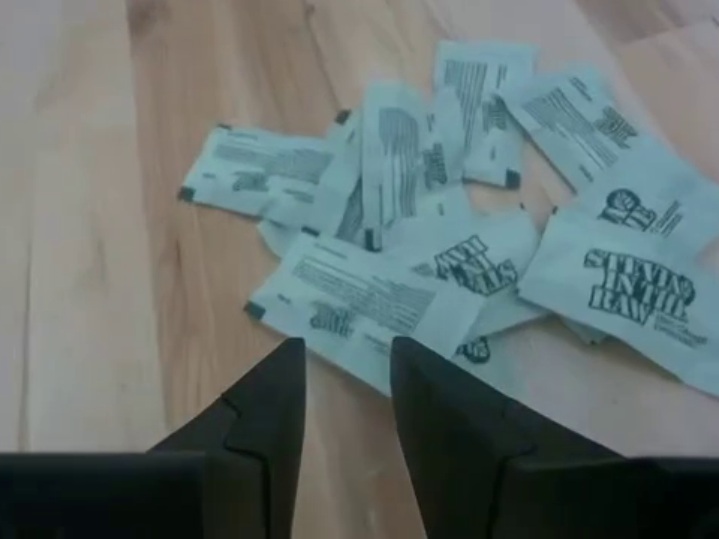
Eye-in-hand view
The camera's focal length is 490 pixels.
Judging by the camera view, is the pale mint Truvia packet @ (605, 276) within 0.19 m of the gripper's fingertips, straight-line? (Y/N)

Y

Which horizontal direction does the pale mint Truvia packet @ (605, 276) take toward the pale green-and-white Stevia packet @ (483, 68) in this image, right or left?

Left

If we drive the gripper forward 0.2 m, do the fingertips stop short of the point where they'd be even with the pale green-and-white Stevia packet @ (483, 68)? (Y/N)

N

